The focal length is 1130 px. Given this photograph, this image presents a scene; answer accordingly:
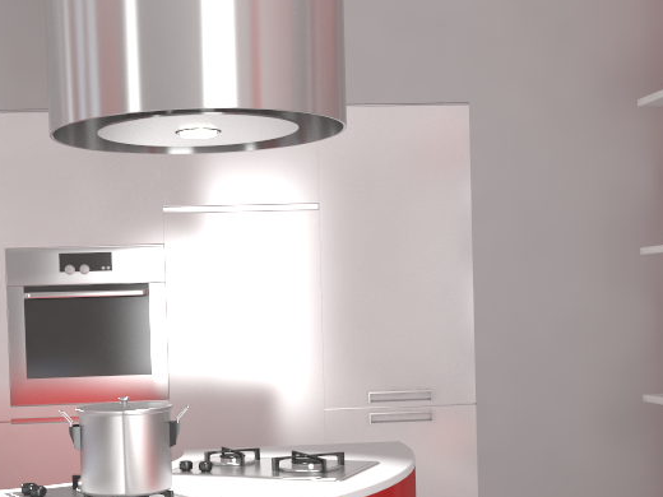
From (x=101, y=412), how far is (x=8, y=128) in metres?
2.37

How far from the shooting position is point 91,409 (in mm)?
2106

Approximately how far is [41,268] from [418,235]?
1.46 m

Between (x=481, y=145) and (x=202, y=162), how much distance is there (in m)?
1.09

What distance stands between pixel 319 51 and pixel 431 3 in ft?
7.59

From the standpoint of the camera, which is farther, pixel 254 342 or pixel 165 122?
pixel 254 342

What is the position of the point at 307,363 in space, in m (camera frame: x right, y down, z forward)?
(-0.09, 0.44, 4.36)

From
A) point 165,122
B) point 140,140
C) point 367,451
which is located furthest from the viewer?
point 367,451

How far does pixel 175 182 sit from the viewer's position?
430 cm

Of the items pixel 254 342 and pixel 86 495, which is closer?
pixel 86 495

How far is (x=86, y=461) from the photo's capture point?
2.11m

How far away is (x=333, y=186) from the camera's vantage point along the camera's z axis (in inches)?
174

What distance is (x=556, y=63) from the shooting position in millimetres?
4603

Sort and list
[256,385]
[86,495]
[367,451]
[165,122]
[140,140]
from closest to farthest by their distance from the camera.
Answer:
[86,495] < [165,122] < [140,140] < [367,451] < [256,385]

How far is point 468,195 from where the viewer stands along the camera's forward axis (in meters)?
4.51

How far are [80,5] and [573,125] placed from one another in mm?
2763

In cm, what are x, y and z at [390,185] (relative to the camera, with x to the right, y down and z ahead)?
(22, -24, 445)

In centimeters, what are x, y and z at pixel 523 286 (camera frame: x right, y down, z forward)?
(75, 15, 453)

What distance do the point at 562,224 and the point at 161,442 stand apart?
9.12 feet

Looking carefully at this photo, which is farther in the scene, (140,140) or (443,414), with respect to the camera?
(443,414)

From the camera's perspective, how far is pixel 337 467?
2611 millimetres

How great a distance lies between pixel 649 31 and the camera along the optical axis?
468cm

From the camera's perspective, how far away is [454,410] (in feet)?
14.6
